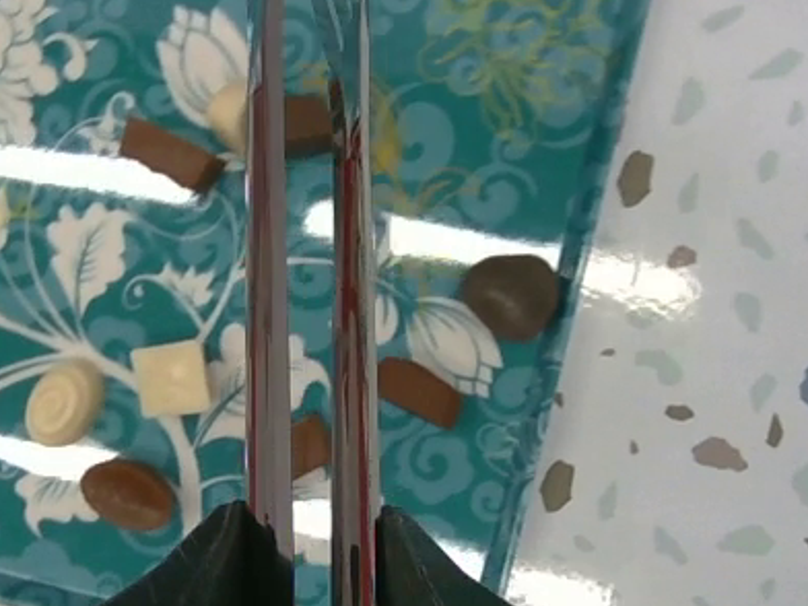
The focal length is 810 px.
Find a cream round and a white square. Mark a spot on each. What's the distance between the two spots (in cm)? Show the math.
Cream round: pixel (66, 405), depth ≈ 31.9 cm
White square: pixel (176, 376), depth ≈ 31.0 cm
Difference across the image ≈ 4.6 cm
Depth difference = 31.9 - 31.0 = 0.9 cm
Straight-line distance = sqrt(difference across the image^2 + depth difference^2) = sqrt(4.6^2 + 0.9^2) = 4.7 cm
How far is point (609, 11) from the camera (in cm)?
29.1
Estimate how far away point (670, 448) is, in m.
0.311
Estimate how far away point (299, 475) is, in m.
0.310
